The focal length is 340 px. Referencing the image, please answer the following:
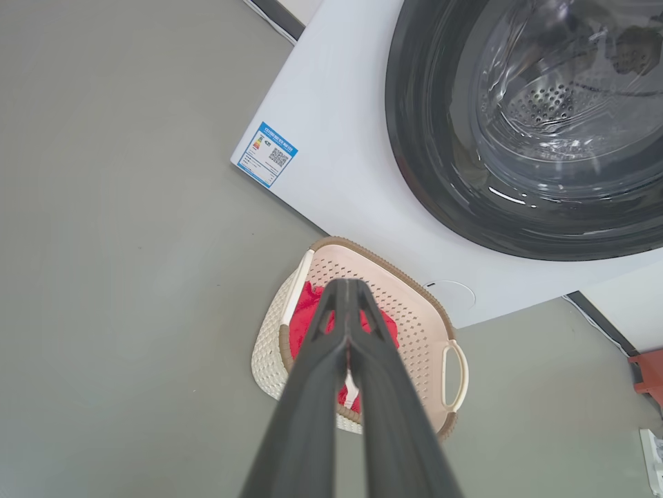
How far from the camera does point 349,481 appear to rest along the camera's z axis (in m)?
0.48

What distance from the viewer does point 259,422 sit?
46.5 cm

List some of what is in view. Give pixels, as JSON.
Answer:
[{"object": "basket", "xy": [426, 326]}, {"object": "power strip", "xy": [657, 459]}]

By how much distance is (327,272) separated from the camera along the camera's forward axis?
55.2 cm

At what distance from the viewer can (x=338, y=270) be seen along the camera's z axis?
54.8cm
